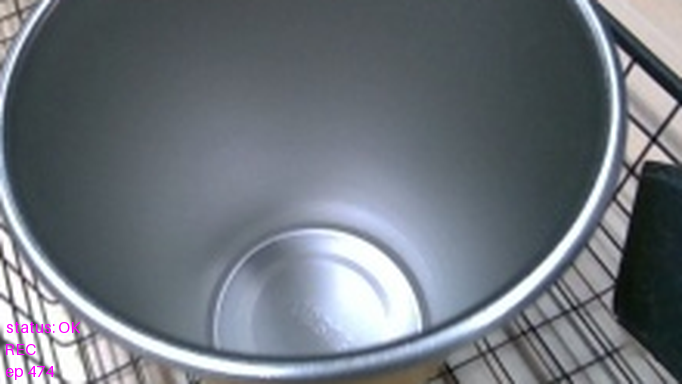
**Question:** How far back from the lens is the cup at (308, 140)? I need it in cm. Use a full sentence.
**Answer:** The camera is separated from the cup at (308, 140) by 17.7 centimetres.

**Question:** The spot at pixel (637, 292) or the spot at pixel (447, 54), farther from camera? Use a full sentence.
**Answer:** In terms of distance to the camera, between the spot at pixel (637, 292) and the spot at pixel (447, 54) the larger belongs to the spot at pixel (447, 54).

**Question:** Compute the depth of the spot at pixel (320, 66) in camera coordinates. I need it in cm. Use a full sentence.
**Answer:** The distance from the camera to the spot at pixel (320, 66) is 15.5 centimetres.

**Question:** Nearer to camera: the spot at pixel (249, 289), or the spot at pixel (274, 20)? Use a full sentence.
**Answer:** In the comparison between the spot at pixel (249, 289) and the spot at pixel (274, 20), the closer to the camera is the spot at pixel (274, 20).

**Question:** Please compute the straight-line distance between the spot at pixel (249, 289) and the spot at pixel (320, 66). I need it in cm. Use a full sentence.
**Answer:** The Euclidean distance from the spot at pixel (249, 289) to the spot at pixel (320, 66) measures 7.1 centimetres.

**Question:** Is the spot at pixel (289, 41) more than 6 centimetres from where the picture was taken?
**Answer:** yep

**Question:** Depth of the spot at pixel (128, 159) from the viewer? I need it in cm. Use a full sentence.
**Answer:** The scene depth at the spot at pixel (128, 159) is 13.4 centimetres.

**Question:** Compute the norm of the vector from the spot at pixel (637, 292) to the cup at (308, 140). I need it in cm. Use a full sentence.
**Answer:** The spot at pixel (637, 292) and the cup at (308, 140) are 9.9 centimetres apart.

